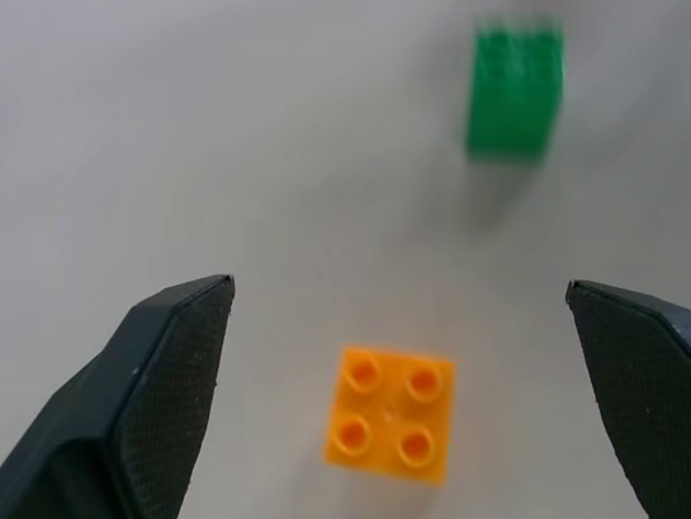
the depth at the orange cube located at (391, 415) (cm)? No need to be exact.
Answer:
Maybe 14 centimeters.
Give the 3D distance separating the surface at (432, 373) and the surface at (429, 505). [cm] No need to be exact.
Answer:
About 4 centimeters, straight-line.
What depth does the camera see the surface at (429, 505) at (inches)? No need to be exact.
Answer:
Looks like 6 inches.
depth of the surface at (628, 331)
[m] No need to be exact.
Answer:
Estimated at 0.08 meters.
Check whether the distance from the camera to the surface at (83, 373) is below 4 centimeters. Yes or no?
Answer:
No
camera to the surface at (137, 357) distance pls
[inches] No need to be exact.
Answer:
3 inches from the camera.
